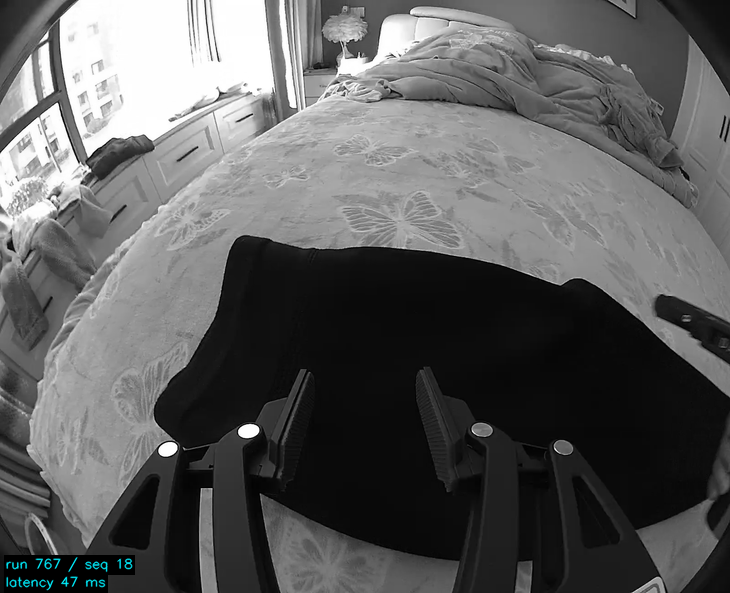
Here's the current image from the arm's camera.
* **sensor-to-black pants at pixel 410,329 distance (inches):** 7.3
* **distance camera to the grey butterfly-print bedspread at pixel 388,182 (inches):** 13.5
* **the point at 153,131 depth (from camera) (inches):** 34.1
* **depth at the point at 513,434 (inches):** 5.9
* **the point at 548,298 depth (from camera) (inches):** 7.7
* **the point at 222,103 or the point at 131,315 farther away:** point at 222,103
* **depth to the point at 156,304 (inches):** 8.9
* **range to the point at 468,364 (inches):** 6.9
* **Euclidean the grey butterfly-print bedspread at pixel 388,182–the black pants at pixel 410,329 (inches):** 9.4
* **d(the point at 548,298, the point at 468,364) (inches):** 3.7
